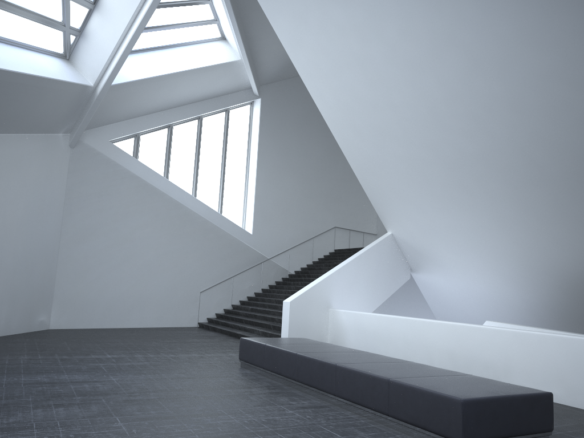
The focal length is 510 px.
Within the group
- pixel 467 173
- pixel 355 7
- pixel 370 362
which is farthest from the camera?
pixel 467 173

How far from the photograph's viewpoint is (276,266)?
2168 cm

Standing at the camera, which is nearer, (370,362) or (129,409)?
(129,409)

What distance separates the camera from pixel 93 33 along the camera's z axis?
13.6 meters

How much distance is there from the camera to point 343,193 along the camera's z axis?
82.5ft

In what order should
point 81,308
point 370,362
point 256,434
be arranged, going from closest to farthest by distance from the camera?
1. point 256,434
2. point 370,362
3. point 81,308

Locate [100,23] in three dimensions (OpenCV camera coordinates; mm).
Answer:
(-5076, -5166, 13376)

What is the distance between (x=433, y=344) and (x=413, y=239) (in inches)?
254

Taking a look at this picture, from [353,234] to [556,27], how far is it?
61.0 feet

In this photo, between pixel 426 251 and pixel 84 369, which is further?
pixel 426 251

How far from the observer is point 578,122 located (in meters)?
8.22

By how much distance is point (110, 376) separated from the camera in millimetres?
8363

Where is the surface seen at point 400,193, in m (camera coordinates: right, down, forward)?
(3.18, -0.75, 14.90)

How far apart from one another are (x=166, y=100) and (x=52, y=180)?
4943 millimetres

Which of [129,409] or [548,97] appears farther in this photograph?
[548,97]

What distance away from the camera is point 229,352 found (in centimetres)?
1215

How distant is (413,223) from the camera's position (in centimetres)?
1580

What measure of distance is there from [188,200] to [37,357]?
9.59m

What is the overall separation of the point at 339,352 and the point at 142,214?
10963 millimetres

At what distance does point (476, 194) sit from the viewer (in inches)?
470

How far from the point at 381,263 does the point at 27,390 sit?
475 inches

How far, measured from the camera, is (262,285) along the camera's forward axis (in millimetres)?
21050

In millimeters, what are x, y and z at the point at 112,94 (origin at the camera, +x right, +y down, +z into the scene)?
(-5464, -3796, 15406)
